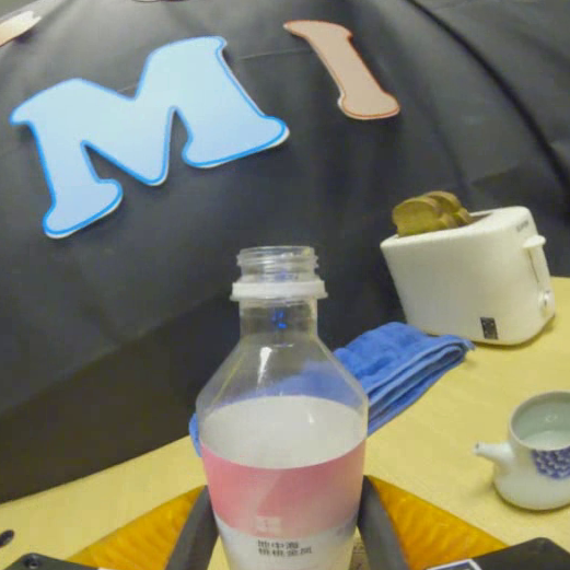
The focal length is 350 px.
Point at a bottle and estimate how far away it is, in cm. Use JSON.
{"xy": [281, 400], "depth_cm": 10.0}
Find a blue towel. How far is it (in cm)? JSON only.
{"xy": [398, 360], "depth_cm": 40.0}
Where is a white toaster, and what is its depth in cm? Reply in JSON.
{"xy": [472, 278], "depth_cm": 35.8}
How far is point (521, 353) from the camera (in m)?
0.346
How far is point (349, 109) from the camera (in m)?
0.445
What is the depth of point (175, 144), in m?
0.407
